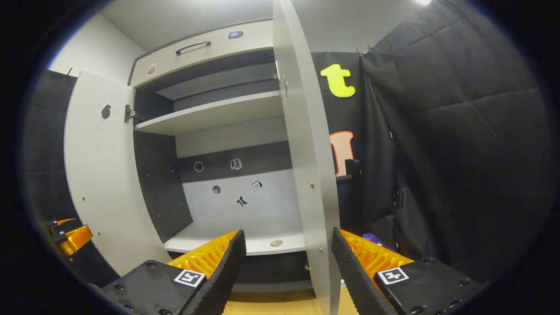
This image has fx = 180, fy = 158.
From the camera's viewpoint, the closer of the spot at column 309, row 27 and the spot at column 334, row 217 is the spot at column 334, row 217.
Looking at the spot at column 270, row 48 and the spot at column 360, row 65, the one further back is the spot at column 360, row 65.
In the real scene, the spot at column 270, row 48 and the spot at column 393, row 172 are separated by 94.4 cm, point to point.
